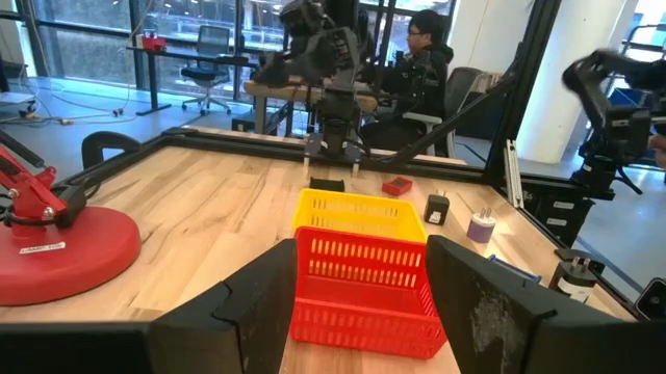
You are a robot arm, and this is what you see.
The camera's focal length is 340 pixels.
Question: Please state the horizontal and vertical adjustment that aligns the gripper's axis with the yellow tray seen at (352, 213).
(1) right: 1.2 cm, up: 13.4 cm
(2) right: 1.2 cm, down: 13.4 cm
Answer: 2

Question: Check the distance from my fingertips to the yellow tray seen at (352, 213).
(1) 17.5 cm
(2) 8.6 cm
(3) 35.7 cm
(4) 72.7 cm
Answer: 3

